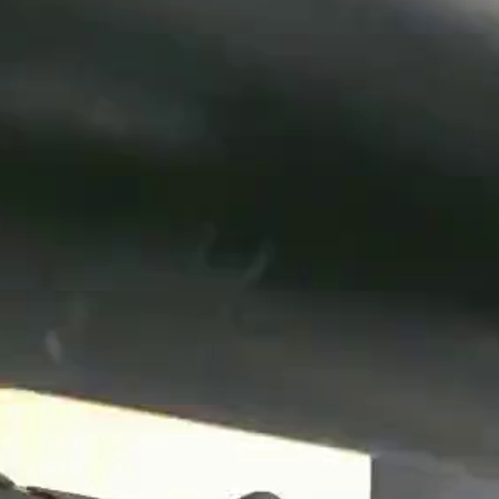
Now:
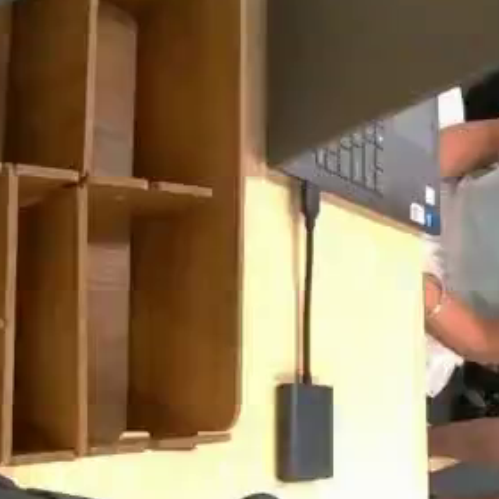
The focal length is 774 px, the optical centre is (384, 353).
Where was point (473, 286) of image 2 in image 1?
hidden
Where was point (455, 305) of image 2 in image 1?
hidden
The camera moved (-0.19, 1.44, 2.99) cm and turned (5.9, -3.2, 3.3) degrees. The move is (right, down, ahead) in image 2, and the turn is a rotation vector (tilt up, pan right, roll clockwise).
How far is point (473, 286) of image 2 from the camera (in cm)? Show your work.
In image 1: hidden, so can't triangulate
Depth: about 116.4 cm
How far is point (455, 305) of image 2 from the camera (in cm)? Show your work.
In image 1: hidden, so can't triangulate
Depth: about 112.9 cm
